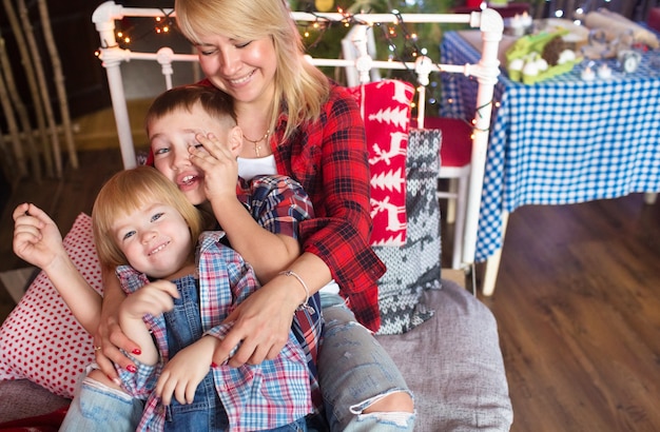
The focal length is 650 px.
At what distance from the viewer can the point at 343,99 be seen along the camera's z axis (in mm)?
1507

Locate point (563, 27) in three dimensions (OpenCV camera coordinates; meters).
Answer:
(0.96, -0.78, 2.67)

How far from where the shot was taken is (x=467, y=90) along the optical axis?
105 inches

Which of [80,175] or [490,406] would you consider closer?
[490,406]

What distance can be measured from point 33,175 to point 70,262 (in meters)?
2.41

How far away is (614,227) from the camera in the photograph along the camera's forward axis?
9.39ft

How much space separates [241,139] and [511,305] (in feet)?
4.53

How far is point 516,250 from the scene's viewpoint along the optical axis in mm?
2723

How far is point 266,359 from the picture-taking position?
1167mm

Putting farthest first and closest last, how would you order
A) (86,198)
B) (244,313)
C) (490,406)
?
(86,198)
(490,406)
(244,313)

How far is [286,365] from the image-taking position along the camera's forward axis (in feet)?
3.88

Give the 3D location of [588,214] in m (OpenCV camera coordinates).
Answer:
(1.19, -0.01, 2.97)

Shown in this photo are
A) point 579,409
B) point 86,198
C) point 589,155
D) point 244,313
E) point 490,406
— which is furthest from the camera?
point 86,198

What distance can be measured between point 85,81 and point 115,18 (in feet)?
8.11

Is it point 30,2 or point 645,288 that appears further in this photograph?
point 30,2

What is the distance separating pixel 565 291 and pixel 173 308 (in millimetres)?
1721

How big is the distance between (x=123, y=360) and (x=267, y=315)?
278 millimetres

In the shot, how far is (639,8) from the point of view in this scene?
4.05 meters

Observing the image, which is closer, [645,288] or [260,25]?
[260,25]

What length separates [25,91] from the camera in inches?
149

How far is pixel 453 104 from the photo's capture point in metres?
2.88

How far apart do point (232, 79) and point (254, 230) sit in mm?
357

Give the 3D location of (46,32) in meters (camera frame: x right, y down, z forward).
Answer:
(-1.45, -0.94, 3.30)
